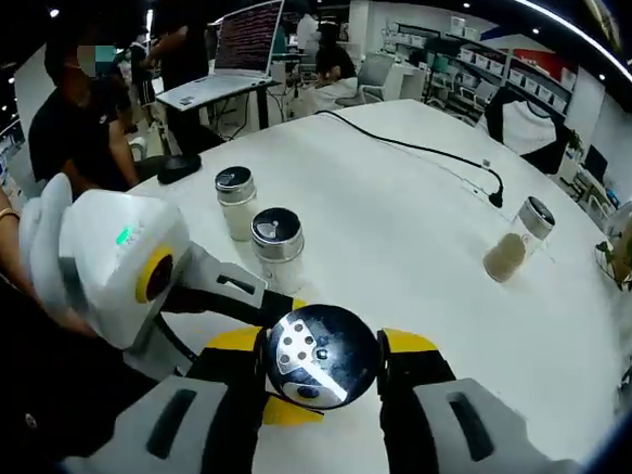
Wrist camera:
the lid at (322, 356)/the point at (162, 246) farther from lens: the lid at (322, 356)
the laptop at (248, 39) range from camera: 45 centimetres
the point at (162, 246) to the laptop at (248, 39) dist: 70 centimetres
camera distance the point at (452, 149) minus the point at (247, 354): 45 centimetres
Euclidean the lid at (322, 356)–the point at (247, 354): 4 centimetres
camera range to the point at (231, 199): 24 centimetres
